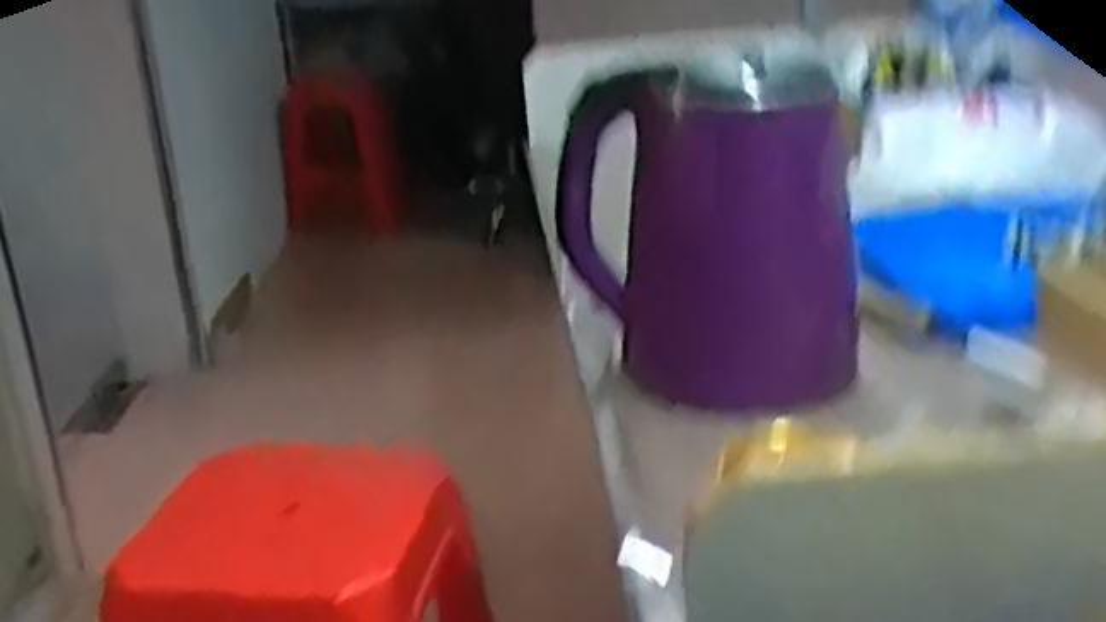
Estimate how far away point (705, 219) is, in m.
0.72
